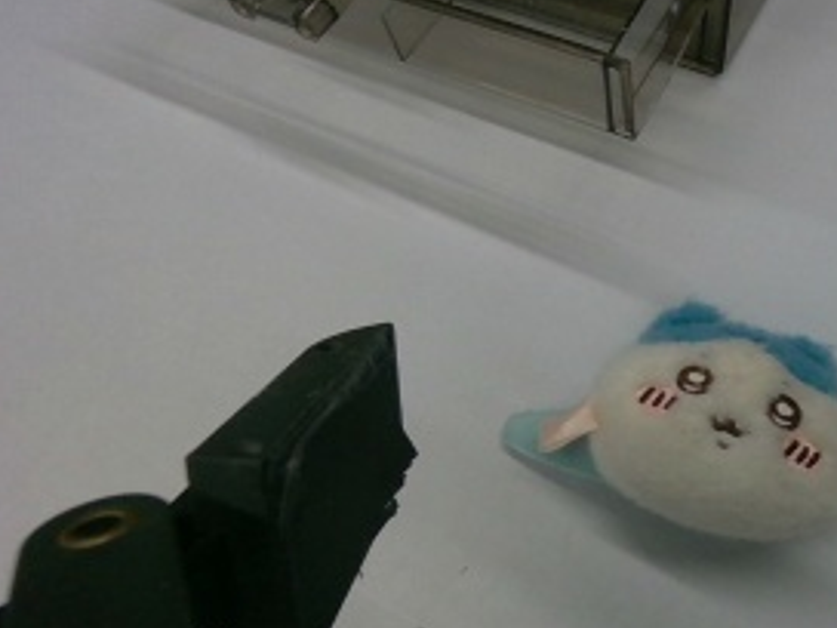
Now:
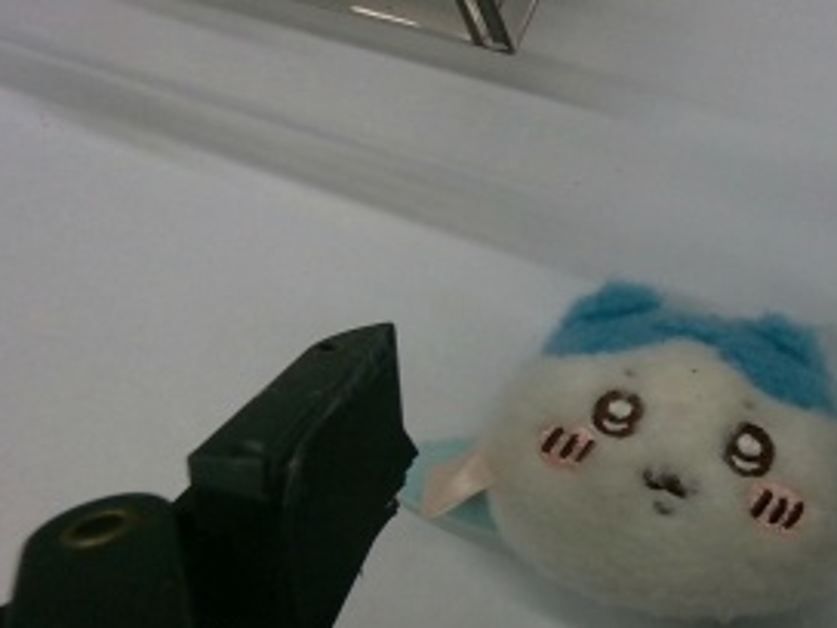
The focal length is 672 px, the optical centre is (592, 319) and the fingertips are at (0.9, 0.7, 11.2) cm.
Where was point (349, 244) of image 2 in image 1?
[482, 264]
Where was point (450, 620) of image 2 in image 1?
[540, 541]
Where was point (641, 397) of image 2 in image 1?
[712, 370]
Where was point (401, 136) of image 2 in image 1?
[529, 192]
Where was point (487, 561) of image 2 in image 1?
[573, 500]
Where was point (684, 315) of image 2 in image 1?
[742, 325]
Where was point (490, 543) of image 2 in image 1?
[578, 483]
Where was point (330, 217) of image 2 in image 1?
[469, 243]
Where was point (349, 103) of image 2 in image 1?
[493, 164]
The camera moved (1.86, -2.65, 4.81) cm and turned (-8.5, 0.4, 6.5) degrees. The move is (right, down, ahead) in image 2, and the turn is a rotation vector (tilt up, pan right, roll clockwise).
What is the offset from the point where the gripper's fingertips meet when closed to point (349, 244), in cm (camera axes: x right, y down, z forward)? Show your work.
In image 1: (482, 264)
Lens distortion: small
With the camera's turn undone = (482, 264) rotated by (8.5, -0.4, -6.5) degrees = (463, 175)
Disparity in x = 463 - 349 = 114 px
Pixels from centre = 463 - 592 = -129 px
Depth = (focal length * move right - pixels from centre * move ahead) / disparity = (672 * 1.86 - (-129) * 4.81) / 114 = (1249.92 - (-620.49)) / 114 = 1870.41 / 114 = 16.4 cm
Right of the camera = (x - centre x) * depth / focal length = (349 - 592) * 16.4 / 672 = -5.9 cm
Down from the camera = (y - centre y) * depth / focal length = (244 - 319) * 16.4 / 672 = -1.8 cm
Offset = (right, down, depth) - fingertips = (-5.9, -1.8, 16.4) - (0.9, 0.7, 11.2) = (-6.8, -2.5, 5.2) cm
If I closed now, would that point be between the fingertips? no
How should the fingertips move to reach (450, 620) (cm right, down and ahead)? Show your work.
In image 1: (540, 541)
Lens distortion: small
With the camera's turn undone = (540, 541) rotated by (8.5, -0.4, -6.5) degrees = (556, 440)
Disparity in y = 440 - 620 = -180 px
Pixels from centre = 440 - 319 = 121 px
Depth = (focal length * move down - pixels from centre * move ahead) / disparity = (672 * (-2.65) - 121 * 4.81) / (-180) = (-1780.8 - 582.01) / (-180) = -2362.81 / (-180) = 13.1 cm
Right of the camera = (x - centre x) * depth / focal length = (450 - 592) * 13.1 / 672 = -2.8 cm
Down from the camera = (y - centre y) * depth / focal length = (620 - 319) * 13.1 / 672 = 5.9 cm
Offset = (right, down, depth) - fingertips = (-2.8, 5.9, 13.1) - (0.9, 0.7, 11.2) = (-3.7, 5.2, 1.9) cm
If I closed now, would that point be between the fingertips? no
